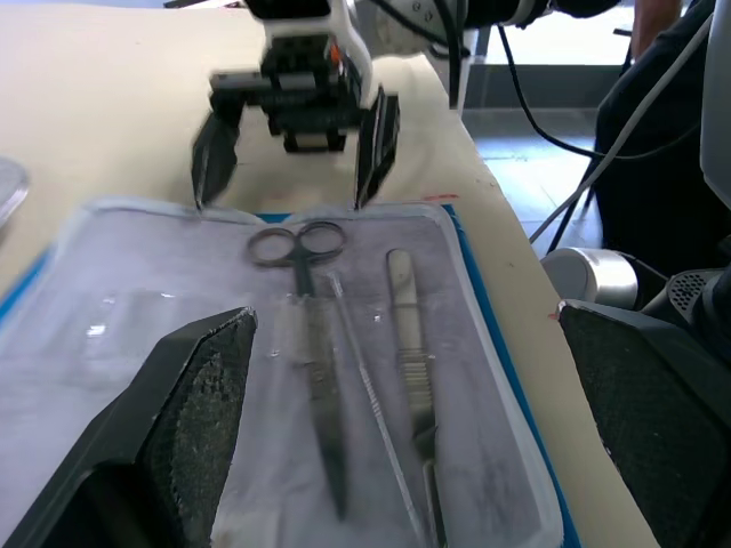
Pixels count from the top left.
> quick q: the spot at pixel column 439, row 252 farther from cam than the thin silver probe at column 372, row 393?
Yes.
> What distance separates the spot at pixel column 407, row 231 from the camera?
It's 0.219m away.
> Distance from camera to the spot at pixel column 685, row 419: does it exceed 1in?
Yes.
